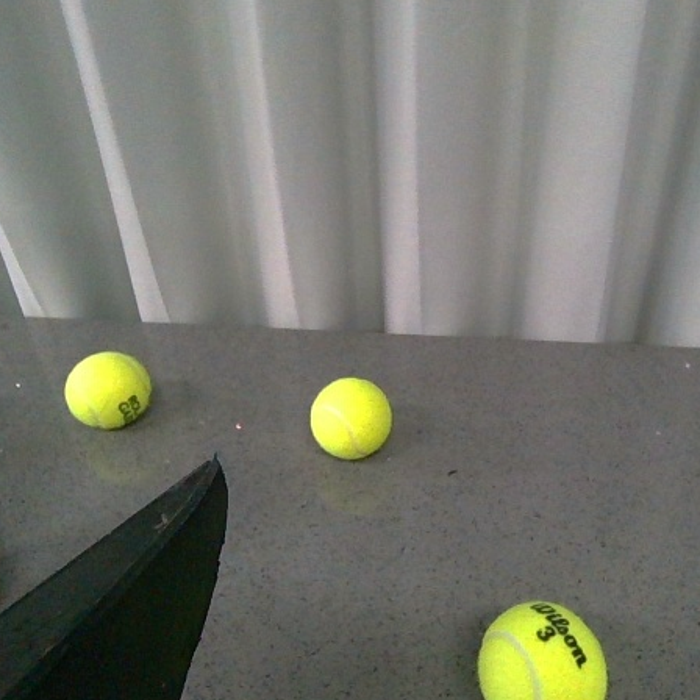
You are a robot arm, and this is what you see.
Q: Along the line the hand is pointing, how far ahead of the fingertips does the ball seen at (541,663) lie, in centimetres?
A: ~10.7 cm
Q: Work out how much the end effector should move sideways and vertically to point at the ball seen at (541,663). I need it in centimetres.
A: right by 4.8 cm, down by 21.5 cm
